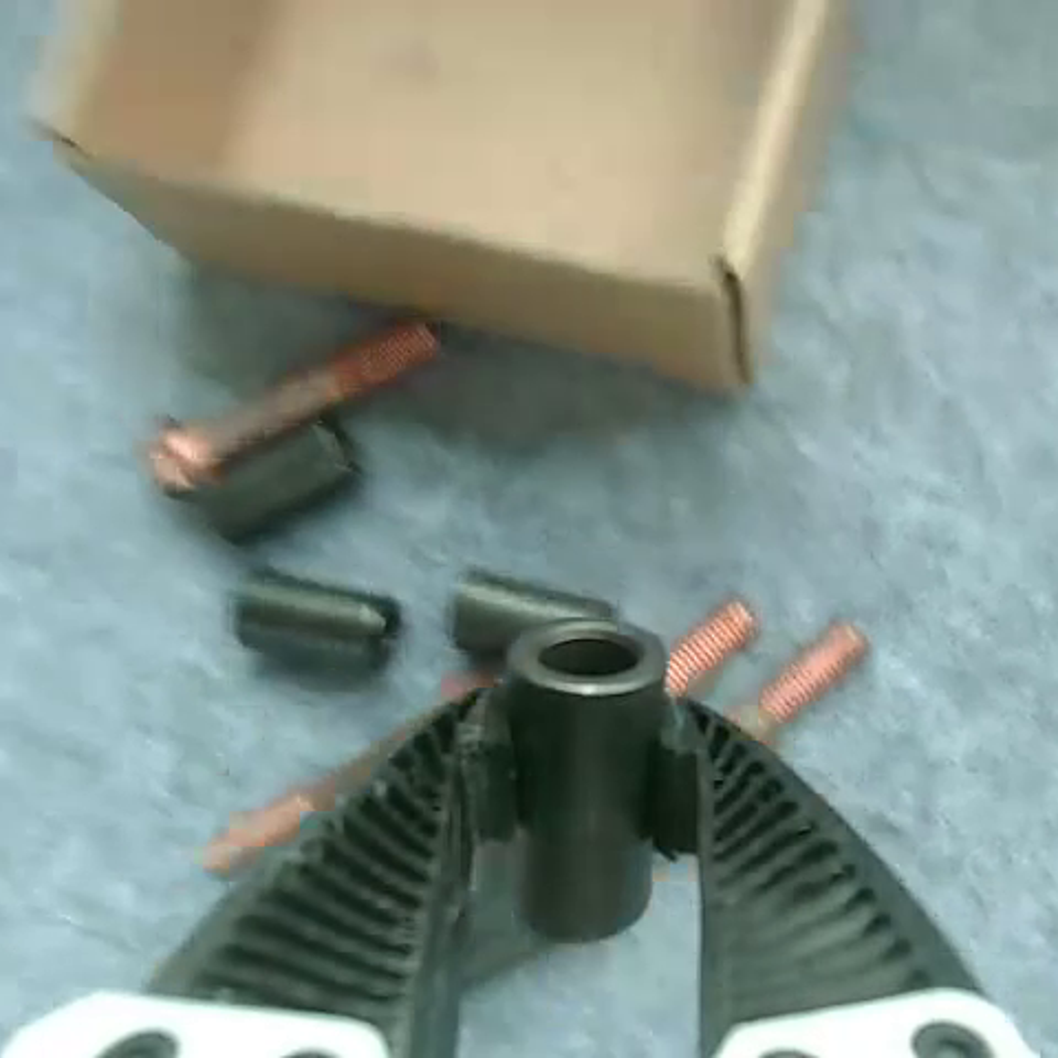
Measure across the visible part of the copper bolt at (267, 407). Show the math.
True size ≈ 7.2 cm
Edge pixels: (149, 471), (421, 324)
Apparent size = √((421 − 149)² + (471 − 324)²) = 309 px
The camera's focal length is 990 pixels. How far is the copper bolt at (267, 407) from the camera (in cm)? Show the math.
Distance = focal length × true size ÷ apparent size = 990 × 7.2 ÷ 309 = 23.1 cm
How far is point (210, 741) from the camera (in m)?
0.232
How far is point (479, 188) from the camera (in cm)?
24.9
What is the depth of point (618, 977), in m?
0.207
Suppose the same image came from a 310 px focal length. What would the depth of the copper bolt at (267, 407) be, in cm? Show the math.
Distance = focal length × true size ÷ apparent size = 310 × 7.2 ÷ 309 = 7.2 cm
